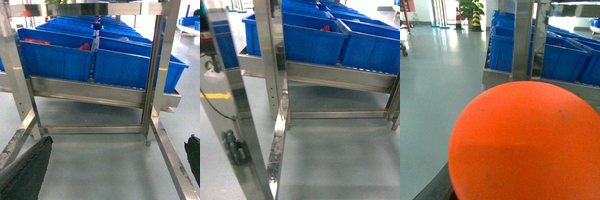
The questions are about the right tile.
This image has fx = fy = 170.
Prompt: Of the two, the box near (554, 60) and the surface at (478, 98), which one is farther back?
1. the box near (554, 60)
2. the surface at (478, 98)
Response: 1. the box near (554, 60)

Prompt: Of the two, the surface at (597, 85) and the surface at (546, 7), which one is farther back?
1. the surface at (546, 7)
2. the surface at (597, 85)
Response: 2. the surface at (597, 85)

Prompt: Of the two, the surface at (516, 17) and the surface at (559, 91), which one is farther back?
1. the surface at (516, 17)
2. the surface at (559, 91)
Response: 1. the surface at (516, 17)

